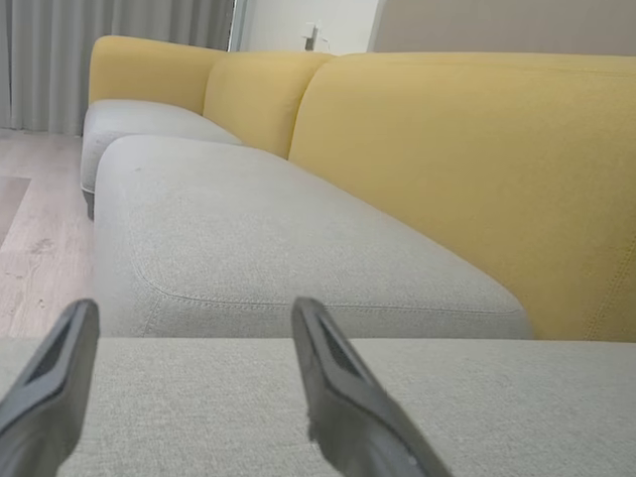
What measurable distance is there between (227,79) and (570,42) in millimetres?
1494

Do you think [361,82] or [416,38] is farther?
[416,38]

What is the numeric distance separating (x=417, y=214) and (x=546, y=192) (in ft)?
0.896

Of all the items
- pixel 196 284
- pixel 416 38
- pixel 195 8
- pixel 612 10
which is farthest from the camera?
pixel 195 8

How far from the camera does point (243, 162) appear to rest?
119.9 cm

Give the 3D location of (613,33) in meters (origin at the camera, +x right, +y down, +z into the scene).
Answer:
(0.548, -0.387, 1.105)

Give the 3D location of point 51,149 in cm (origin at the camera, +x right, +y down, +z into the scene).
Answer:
(-151.8, -53.2, 262.4)

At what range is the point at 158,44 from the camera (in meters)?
2.581

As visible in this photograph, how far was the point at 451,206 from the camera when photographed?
973 millimetres

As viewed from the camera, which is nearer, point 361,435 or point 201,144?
point 361,435

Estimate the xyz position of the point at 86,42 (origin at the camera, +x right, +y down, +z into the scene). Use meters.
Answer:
(-1.509, -1.314, 3.080)

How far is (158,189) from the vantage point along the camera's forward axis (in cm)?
84.0

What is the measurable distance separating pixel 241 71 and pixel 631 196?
1715 mm

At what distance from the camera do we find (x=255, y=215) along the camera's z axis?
0.755m

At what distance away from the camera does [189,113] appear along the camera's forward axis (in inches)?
88.56

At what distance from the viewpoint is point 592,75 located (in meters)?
0.826

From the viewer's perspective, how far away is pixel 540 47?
1259 mm

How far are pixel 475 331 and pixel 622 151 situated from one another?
298mm

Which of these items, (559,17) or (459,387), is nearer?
(459,387)

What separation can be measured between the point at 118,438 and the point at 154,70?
2.620m

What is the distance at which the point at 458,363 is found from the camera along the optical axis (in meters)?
0.428

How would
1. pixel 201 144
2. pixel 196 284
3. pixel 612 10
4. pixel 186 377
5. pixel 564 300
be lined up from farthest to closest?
pixel 201 144
pixel 612 10
pixel 564 300
pixel 196 284
pixel 186 377

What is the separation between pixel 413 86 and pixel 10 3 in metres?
2.925
